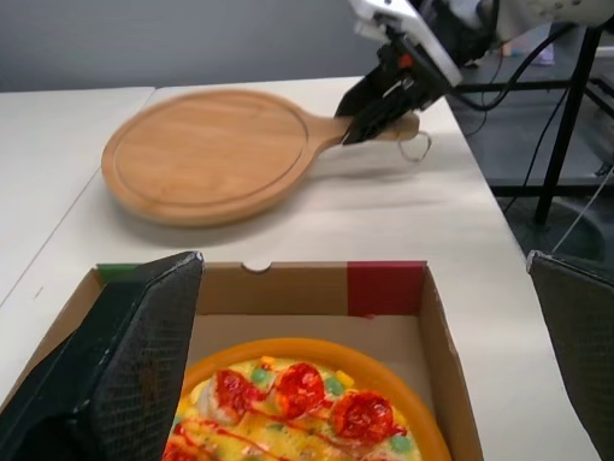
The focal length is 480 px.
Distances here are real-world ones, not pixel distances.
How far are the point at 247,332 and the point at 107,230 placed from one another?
7.24 inches

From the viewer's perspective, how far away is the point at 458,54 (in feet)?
1.226

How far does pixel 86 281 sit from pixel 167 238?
10.5cm

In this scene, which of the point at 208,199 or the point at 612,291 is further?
the point at 208,199

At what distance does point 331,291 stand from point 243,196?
123mm

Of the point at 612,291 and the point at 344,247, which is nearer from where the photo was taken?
the point at 612,291

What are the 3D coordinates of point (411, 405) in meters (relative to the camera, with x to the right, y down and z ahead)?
(0.055, 0.091, 0.246)

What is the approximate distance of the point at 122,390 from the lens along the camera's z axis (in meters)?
0.065

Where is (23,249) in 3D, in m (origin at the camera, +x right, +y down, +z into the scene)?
(-0.242, 0.016, 0.410)

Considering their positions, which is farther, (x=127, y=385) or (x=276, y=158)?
(x=276, y=158)

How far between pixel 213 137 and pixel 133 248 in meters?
0.139

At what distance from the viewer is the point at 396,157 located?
0.480m

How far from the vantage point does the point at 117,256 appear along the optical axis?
0.392 meters

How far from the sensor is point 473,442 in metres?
0.209

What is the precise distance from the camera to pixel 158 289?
78 mm

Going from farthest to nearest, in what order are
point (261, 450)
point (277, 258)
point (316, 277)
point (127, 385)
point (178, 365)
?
1. point (277, 258)
2. point (316, 277)
3. point (261, 450)
4. point (178, 365)
5. point (127, 385)

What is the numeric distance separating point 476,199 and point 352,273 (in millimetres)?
181

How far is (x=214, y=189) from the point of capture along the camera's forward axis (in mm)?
399

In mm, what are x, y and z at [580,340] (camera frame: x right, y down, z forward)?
(48, 19, 80)

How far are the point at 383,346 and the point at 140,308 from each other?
249 millimetres

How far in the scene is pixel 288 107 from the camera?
472 mm

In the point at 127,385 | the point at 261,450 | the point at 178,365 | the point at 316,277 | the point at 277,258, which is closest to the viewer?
the point at 127,385

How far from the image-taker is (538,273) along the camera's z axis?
0.319 ft
